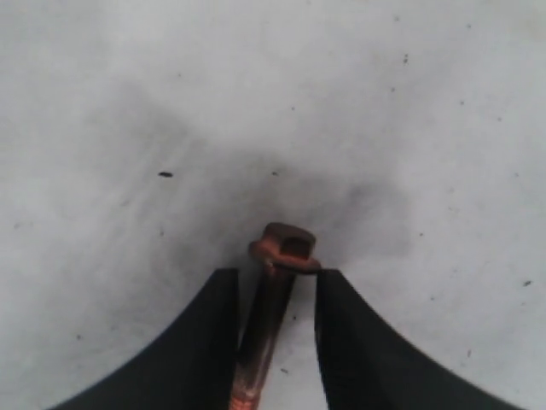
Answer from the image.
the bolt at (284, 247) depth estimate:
0.108 meters
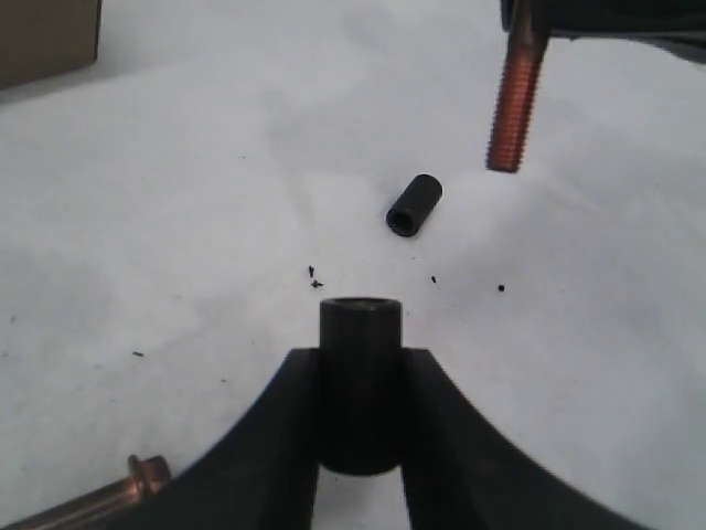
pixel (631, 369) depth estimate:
0.281 meters
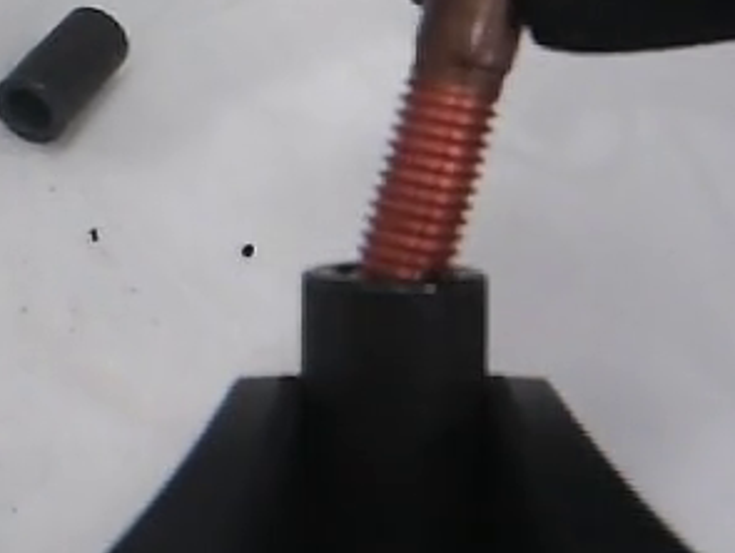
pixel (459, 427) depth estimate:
0.110 meters
